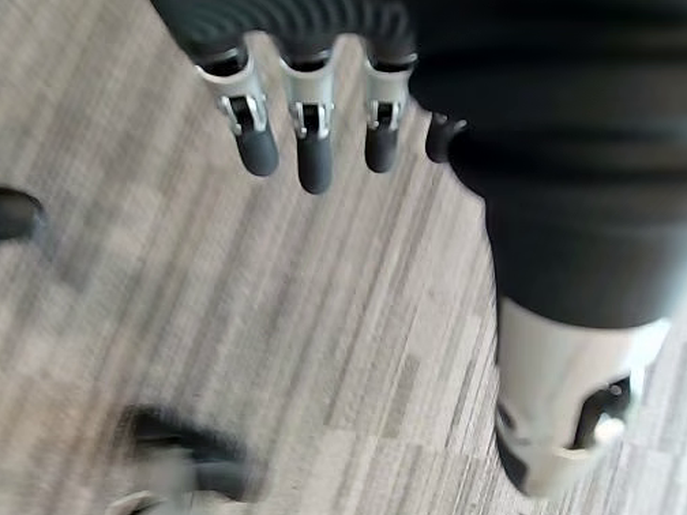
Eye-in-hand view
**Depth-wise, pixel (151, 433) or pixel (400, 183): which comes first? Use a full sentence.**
Checking pixel (151, 433) against pixel (400, 183), the one with less depth is pixel (151, 433).

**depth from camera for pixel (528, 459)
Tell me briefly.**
Pixel (528, 459) sits 9.3 cm from the camera.

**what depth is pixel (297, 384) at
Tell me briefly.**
The depth at pixel (297, 384) is 65.5 cm.

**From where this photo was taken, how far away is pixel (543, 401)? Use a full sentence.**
The estimated depth of pixel (543, 401) from the camera is 8.1 cm.

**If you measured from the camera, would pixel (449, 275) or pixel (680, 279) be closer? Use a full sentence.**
Of pixel (449, 275) and pixel (680, 279), nearest the camera position is pixel (680, 279).

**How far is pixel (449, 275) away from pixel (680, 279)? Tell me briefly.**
Between pixel (449, 275) and pixel (680, 279), the distance is 71.3 cm.

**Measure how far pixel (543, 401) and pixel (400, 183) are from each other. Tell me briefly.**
The 3D distance between pixel (543, 401) and pixel (400, 183) comes to 65.1 cm.

